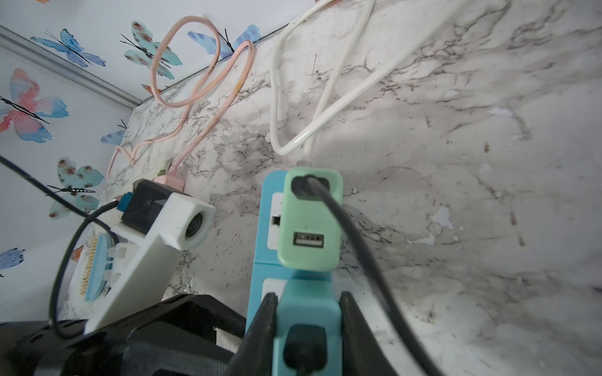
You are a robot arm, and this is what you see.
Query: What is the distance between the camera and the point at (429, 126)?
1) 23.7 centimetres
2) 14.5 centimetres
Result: 2) 14.5 centimetres
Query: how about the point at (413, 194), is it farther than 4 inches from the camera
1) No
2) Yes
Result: 2) Yes
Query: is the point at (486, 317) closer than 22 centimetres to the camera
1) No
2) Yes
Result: 2) Yes
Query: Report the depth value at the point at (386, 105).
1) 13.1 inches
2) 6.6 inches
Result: 2) 6.6 inches
